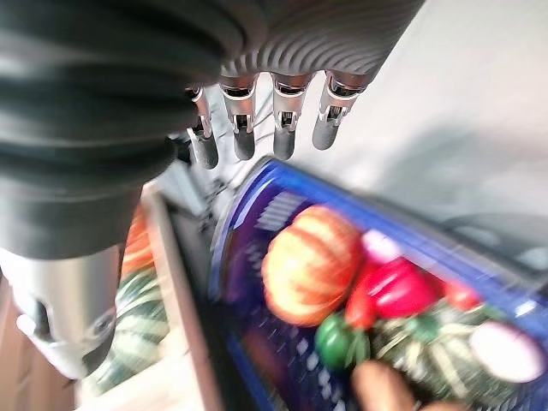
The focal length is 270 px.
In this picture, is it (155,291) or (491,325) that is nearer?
(491,325)

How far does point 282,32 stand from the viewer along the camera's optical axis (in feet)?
0.221

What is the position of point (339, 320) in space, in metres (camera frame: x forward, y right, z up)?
(0.463, 0.135, -0.173)

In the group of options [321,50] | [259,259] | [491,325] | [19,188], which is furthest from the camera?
[259,259]

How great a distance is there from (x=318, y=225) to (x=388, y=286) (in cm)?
14.1

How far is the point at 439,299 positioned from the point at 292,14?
18.37 inches

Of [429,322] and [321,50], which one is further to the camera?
[429,322]

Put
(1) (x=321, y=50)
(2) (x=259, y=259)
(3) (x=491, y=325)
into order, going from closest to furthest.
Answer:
1. (1) (x=321, y=50)
2. (3) (x=491, y=325)
3. (2) (x=259, y=259)

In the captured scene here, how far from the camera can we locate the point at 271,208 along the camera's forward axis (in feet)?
1.796

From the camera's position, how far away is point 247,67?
8.7 cm

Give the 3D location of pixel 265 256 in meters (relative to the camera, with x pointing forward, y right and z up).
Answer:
(0.574, 0.013, -0.080)

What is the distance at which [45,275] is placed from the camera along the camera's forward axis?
0.062 m

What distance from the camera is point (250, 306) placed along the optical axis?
0.528 m

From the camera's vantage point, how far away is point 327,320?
1.543ft

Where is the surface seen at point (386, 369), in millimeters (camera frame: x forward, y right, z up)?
(425, 196, -234)

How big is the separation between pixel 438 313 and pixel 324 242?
0.635ft

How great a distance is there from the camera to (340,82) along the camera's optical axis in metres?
0.122

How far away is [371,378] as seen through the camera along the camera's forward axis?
0.426 m

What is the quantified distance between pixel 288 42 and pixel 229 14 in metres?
0.025

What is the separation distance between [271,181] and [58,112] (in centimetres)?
44.9

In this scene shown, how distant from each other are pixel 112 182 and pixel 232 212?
47.4 cm

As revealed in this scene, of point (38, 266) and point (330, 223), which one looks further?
point (330, 223)

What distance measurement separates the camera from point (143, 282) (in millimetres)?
523
